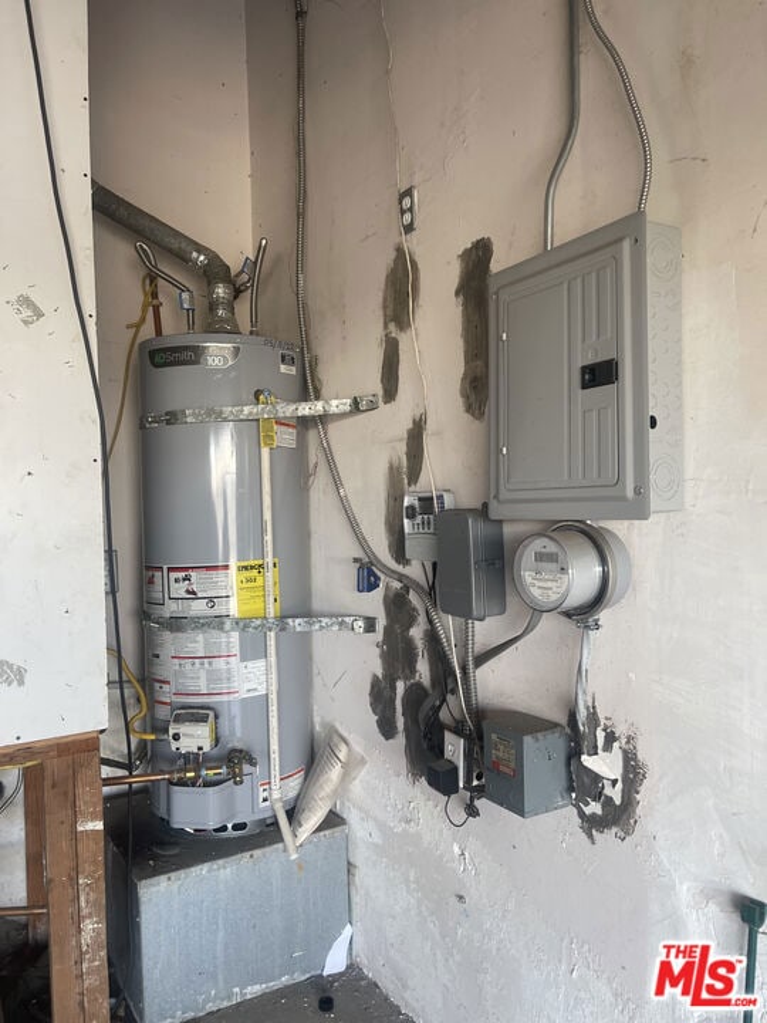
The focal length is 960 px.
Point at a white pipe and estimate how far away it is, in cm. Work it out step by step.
Pixel: (273, 665)
Edges: (264, 422), (290, 857)
Apparent size = √((290 - 264)² + (857 - 422)²) = 436 px
Physical size ≈ 129.1 cm
Distance = focal length · physical size / apparent size = 960 · 129.1 / 436 = 284.3 cm
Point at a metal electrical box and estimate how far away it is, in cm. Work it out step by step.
Pixel: (587, 378)
Edges: (570, 517), (610, 225)
Apparent size = √((610 - 570)² + (517 - 225)²) = 295 px
Physical size ≈ 58.8 cm
Distance = focal length · physical size / apparent size = 960 · 58.8 / 295 = 191.3 cm
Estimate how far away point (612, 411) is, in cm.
187.2
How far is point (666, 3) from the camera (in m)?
1.885
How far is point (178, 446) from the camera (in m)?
2.792
